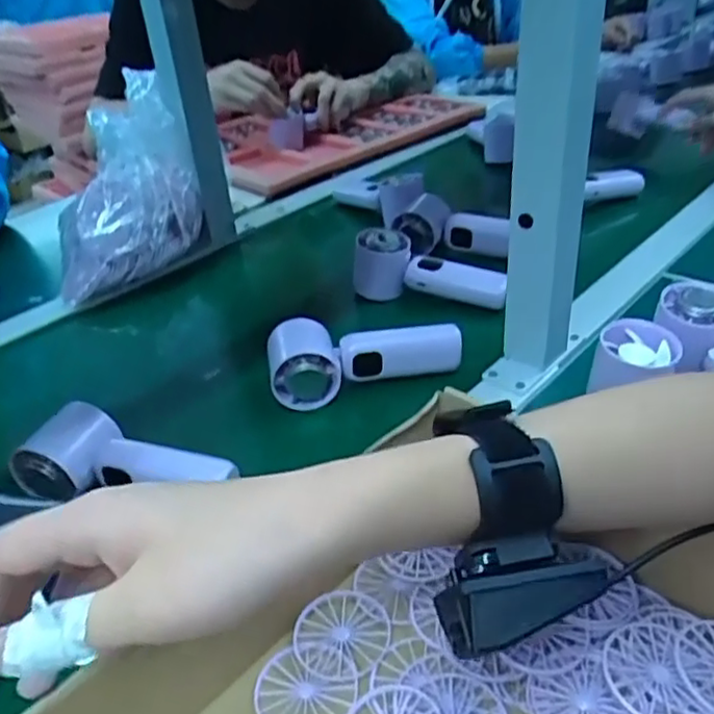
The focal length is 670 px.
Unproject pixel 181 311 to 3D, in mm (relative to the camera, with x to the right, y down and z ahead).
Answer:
(-204, -53, 786)

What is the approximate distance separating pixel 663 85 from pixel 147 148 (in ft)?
3.386

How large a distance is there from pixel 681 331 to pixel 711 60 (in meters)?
1.152

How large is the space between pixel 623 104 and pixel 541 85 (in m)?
0.509

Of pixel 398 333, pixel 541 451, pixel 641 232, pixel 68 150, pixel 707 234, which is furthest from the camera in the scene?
pixel 68 150

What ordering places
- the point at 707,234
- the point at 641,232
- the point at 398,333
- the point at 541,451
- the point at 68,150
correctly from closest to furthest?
the point at 541,451 → the point at 398,333 → the point at 707,234 → the point at 641,232 → the point at 68,150

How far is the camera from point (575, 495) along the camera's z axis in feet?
0.947

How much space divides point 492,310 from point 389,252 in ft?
0.365

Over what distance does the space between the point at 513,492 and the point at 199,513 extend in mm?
122

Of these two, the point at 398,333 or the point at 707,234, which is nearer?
the point at 398,333

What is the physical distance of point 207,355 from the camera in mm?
823

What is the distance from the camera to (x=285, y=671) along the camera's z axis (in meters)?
0.345

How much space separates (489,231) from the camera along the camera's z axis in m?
0.689

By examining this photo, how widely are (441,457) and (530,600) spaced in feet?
0.223

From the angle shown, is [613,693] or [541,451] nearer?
[541,451]

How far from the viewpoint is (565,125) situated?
21.09 inches

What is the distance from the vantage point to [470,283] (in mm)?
629

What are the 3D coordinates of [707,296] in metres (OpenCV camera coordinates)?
(0.267, -0.046, 0.514)

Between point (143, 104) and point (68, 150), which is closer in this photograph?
point (143, 104)

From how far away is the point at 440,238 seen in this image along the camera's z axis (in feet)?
2.383

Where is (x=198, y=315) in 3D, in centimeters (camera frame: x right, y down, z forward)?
(-18.9, -4.9, 80.2)

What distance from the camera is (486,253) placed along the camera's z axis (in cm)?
70.8

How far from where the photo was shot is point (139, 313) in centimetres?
74.9
